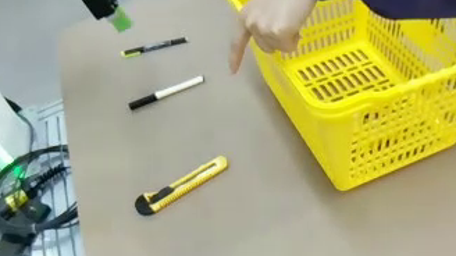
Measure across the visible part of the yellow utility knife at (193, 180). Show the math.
Physical size: about 14.1 cm
Endpoints: (137, 209), (227, 164)
Apparent size = sqrt((227 - 137)^2 + (209 - 164)^2) = 101 px
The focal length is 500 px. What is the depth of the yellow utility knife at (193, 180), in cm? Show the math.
Depth = focal length * physical size / apparent size = 500 * 14.1 / 101 = 69.8 cm
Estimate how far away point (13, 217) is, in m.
0.901
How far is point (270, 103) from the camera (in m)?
0.787
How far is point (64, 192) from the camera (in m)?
0.939
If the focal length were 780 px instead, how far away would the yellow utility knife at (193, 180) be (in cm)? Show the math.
Depth = focal length * physical size / apparent size = 780 * 14.1 / 101 = 108.9 cm
